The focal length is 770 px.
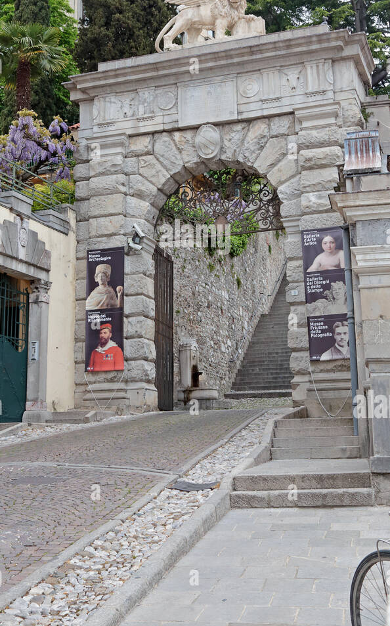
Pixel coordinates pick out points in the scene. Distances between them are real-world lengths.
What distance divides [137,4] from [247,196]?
10438 mm

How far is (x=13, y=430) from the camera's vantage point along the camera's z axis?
1412 centimetres

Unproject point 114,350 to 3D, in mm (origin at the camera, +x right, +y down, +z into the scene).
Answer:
(-1769, 827, 16938)

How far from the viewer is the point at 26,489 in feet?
26.7

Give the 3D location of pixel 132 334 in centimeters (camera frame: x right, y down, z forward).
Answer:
(-138, 47, 1698)

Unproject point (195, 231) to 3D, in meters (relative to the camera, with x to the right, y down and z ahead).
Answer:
(0.03, -2.28, 21.26)

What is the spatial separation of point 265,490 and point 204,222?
42.1ft

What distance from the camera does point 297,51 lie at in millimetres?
16104

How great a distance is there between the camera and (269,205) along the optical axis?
17.3m

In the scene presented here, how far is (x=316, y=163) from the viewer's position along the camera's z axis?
15.9 m

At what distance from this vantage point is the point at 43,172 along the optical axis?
77.1 feet

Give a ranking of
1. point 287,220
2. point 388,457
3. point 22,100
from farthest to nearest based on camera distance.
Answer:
point 22,100 → point 287,220 → point 388,457

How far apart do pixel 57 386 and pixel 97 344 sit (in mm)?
1247

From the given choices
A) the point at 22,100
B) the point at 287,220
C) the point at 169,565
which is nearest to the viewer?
the point at 169,565

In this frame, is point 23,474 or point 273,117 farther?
point 273,117

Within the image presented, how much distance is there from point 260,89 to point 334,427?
28.1ft

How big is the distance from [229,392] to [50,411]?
8.49 meters

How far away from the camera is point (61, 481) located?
27.8 ft

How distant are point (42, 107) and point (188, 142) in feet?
38.8

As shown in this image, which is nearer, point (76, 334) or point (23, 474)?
point (23, 474)

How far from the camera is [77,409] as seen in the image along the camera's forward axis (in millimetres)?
16998

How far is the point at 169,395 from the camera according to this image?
62.1 feet
